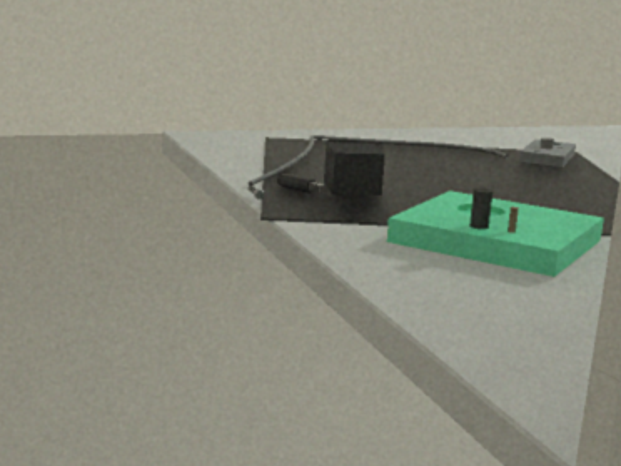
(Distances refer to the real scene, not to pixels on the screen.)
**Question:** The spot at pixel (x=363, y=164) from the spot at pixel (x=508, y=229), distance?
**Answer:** 20.4 cm

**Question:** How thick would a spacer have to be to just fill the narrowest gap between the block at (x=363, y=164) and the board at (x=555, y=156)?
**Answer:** 22.6 cm

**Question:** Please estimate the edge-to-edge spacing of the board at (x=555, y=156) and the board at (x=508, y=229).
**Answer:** 27.2 cm

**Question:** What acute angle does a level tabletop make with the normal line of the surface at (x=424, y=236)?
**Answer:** 0°

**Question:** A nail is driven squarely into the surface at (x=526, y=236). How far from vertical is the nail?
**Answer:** 1°

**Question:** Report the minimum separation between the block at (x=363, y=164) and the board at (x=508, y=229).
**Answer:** 7.5 cm

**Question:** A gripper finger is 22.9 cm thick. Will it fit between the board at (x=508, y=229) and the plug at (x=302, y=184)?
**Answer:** no

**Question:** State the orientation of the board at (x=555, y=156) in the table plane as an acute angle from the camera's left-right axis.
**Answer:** 68°

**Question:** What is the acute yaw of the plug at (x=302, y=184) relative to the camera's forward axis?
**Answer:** 53°

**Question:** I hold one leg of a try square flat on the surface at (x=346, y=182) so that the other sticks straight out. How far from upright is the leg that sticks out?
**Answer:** 90°

